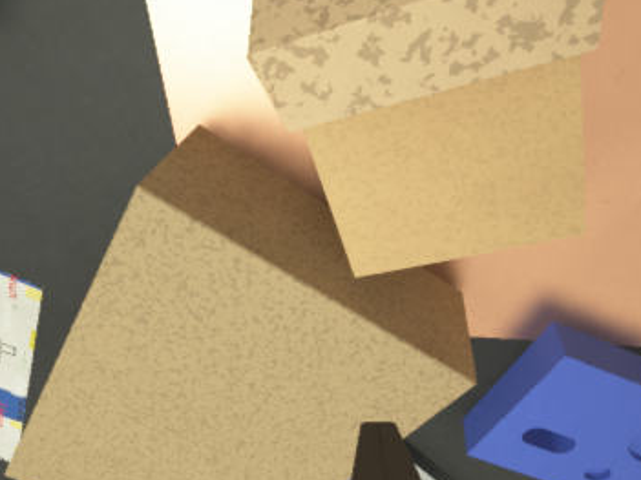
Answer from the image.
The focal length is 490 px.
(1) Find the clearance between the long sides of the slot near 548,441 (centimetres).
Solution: 1.6
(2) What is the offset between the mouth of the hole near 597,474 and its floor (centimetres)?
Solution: 0.5
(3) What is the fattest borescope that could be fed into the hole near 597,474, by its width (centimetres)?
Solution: 1.5
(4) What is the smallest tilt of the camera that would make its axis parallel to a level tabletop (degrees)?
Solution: 57
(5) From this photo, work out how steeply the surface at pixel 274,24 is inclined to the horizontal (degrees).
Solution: 64
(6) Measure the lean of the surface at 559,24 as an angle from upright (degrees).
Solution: 64
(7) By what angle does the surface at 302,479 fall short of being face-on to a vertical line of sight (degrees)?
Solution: 0
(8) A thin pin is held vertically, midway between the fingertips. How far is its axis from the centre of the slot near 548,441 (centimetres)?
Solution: 17.6
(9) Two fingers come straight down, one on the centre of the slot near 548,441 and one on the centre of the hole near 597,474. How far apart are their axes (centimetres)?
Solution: 4.5
